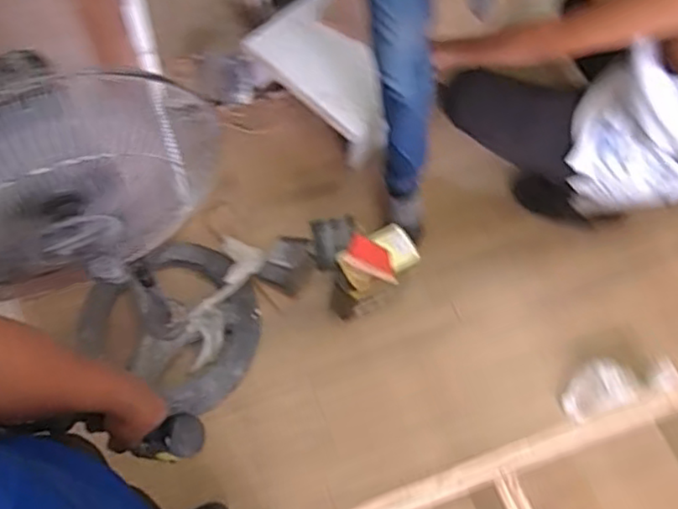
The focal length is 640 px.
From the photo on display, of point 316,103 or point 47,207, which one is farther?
point 316,103

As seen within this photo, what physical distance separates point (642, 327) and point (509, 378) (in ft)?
1.042

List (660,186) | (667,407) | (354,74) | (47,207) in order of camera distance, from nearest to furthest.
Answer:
(47,207) → (667,407) → (660,186) → (354,74)

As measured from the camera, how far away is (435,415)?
1492 mm

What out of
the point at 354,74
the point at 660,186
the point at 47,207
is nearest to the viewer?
the point at 47,207

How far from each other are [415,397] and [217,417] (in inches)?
17.64

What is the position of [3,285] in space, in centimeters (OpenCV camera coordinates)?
(-46.1, 4.3, 85.2)

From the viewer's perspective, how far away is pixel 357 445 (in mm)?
1468

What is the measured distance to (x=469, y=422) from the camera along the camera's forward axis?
149.8 centimetres

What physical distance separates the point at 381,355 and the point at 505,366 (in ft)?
0.968

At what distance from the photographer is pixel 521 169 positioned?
1.648 metres

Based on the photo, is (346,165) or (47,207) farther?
(346,165)

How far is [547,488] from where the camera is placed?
1.444 m

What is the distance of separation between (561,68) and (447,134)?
28.6cm

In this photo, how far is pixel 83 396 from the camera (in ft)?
1.835

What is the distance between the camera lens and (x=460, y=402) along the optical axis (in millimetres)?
1509

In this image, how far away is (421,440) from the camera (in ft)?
4.843

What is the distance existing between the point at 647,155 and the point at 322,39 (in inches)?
31.29

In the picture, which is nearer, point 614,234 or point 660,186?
point 660,186

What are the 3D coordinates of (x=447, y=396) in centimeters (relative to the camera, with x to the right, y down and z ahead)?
(24.3, 31.9, 151.0)

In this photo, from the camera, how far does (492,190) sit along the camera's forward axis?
1687mm

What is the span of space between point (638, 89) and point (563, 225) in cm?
43.0

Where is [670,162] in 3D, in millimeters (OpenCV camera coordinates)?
(667, -188, 1351)
